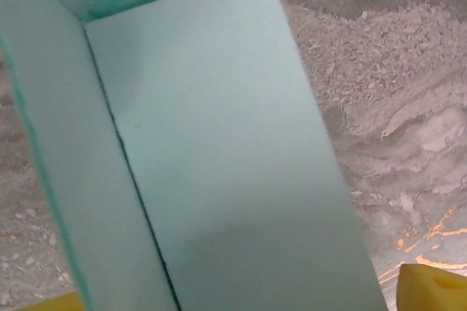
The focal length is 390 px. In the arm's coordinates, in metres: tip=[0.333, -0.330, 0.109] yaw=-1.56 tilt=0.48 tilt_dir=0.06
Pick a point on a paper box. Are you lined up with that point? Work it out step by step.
Paper box: pixel (231, 201)
Spot straight below the gripper: (289, 287)
Offset right in the picture ~ -0.011 m
Offset up in the picture ~ 0.023 m
Picture right, in the arm's axes = (cos(yaw), sin(yaw)) = (cos(-1.56), sin(-1.56)) = (0.011, -1.000)
Picture up, in the arm's axes = (-sin(yaw), cos(yaw)) = (1.000, 0.011)
Move = offset right * picture right + offset up * picture up = -0.011 * (0.011, -1.000) + 0.023 * (1.000, 0.011) = (0.023, 0.011) m
Goal = tip + move = (0.333, -0.330) + (0.023, 0.011) = (0.356, -0.319) m
Length of the move = sqrt(0.023**2 + 0.011**2) = 0.025 m
Lined up (within 0.02 m)? 0.025 >= 0.02, so no
